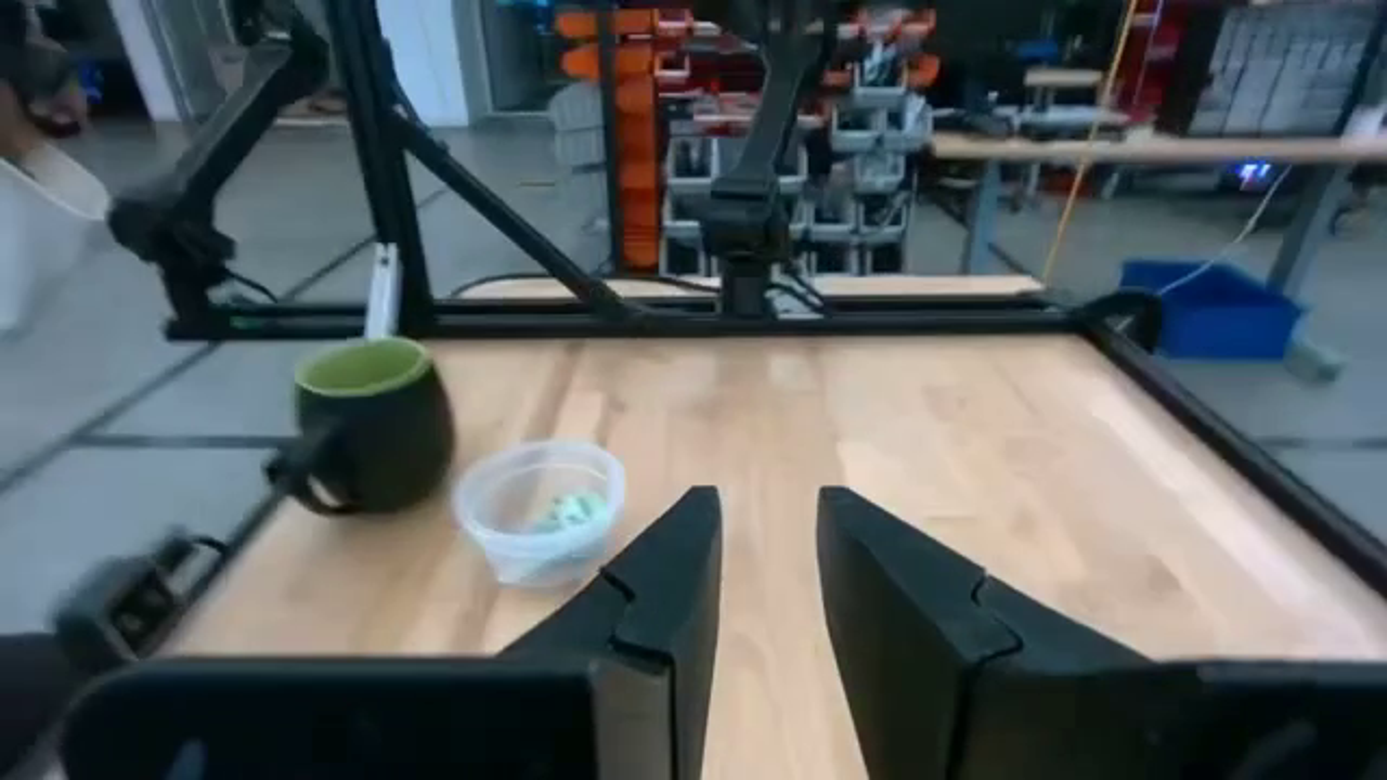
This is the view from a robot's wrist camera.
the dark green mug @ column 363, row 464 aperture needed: 0.097 m
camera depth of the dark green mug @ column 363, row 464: 0.453 m
